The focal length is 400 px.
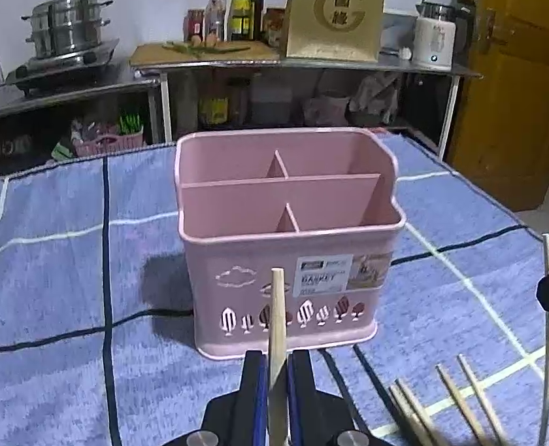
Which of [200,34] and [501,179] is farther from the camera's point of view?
[501,179]

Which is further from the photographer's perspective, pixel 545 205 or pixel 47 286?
pixel 545 205

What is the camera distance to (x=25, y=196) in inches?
18.40

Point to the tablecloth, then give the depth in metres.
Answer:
(23, 357), 0.269 metres

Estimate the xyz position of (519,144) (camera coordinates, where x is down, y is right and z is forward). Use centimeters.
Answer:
(-39.5, 114.9, 161.6)

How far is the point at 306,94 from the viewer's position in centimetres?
159.9

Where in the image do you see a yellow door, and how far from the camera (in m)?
(527, 50), 1.343 m

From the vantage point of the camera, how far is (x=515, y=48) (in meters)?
1.327

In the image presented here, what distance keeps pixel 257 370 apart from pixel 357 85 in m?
1.624

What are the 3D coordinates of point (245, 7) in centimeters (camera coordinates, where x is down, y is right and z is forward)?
(-82.6, -11.2, 137.5)

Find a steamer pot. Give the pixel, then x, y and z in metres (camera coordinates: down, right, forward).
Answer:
(66, 27), at (-0.623, -0.643, 1.022)

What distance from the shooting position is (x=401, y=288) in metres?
0.357

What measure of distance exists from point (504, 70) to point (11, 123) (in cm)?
185.9

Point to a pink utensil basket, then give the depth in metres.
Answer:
(288, 252), 0.247 metres

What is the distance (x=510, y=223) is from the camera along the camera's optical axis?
17.95 inches

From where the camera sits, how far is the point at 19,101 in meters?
0.987

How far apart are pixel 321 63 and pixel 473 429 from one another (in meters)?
1.100

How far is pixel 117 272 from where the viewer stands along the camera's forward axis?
363mm

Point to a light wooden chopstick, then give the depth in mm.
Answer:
(278, 324), 128 mm

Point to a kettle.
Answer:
(435,36)

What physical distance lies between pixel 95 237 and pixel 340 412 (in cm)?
38.2

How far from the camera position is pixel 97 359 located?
274 millimetres

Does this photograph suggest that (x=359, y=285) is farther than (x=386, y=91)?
No
